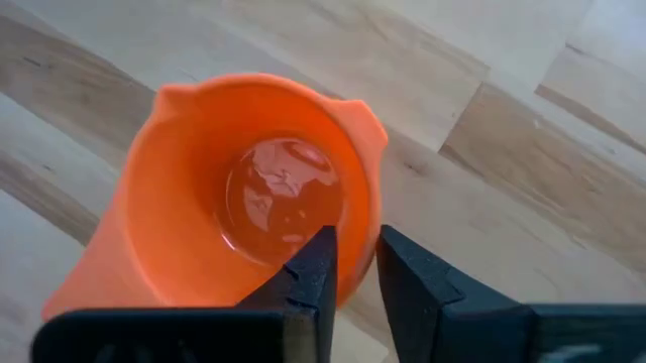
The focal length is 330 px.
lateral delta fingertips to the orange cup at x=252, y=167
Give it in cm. Left: 4.5 cm.
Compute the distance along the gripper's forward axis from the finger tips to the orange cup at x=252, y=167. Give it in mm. Roughly 46 mm.
